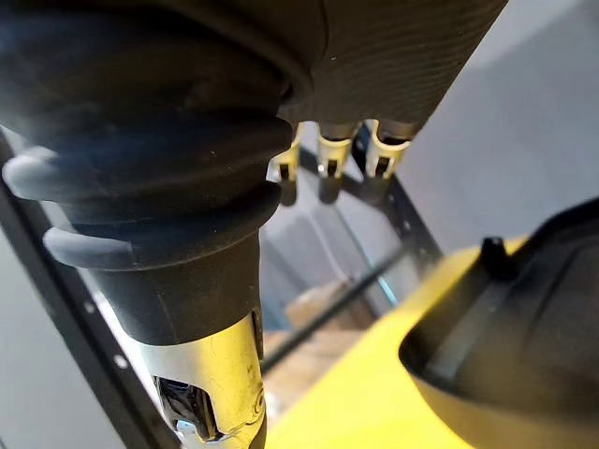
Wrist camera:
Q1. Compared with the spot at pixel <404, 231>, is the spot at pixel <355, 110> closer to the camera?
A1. yes

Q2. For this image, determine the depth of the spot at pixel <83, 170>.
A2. 46 millimeters

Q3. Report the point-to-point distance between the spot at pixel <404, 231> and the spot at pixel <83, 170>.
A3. 725 millimeters

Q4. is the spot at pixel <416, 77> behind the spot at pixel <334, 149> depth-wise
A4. no

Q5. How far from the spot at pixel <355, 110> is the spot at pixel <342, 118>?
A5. 6 millimeters

